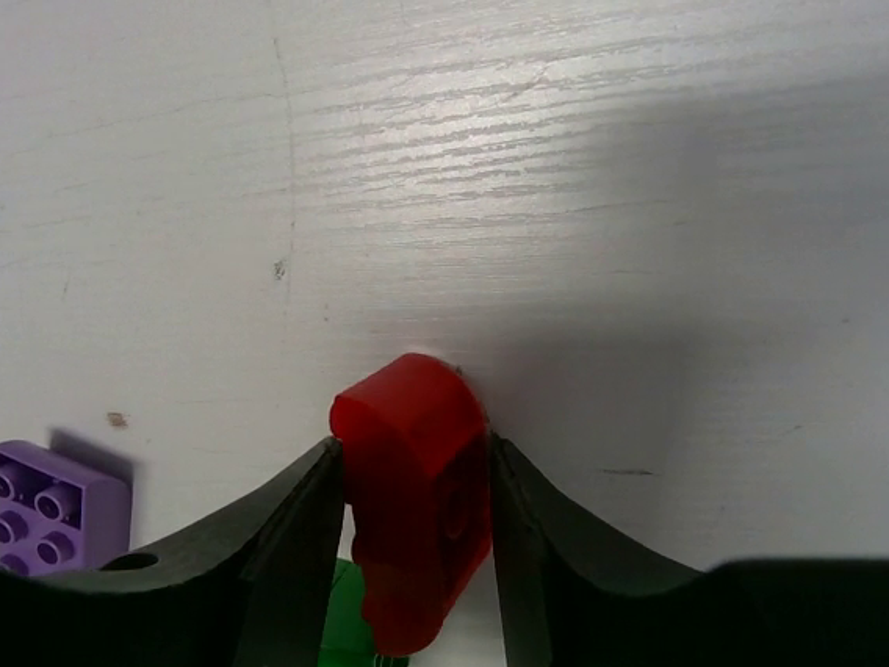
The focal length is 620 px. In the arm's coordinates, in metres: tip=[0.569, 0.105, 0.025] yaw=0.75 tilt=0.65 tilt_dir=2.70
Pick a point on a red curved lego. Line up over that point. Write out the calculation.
Red curved lego: pixel (409, 426)
Going straight down, the gripper lands at: (417, 453)
Error right in the image ≈ 0.004 m
Error up in the image ≈ 0.015 m
Image right, in the arm's axes = (cos(yaw), sin(yaw)) = (cos(0.75), sin(0.75)) = (0.732, 0.682)
Image up, in the arm's axes = (-sin(yaw), cos(yaw)) = (-0.682, 0.732)
Move = error right * image right + error up * image up = 0.004 * (0.732, 0.682) + 0.015 * (-0.682, 0.732) = (-0.007, 0.014) m
Target = tip + move = (0.569, 0.105) + (-0.007, 0.014) = (0.562, 0.119) m
Distance to move = sqrt((-0.007)^2 + 0.014^2) = 0.016 m
Lined up already (within 0.02 m)? 0.016 < 0.02, so yes
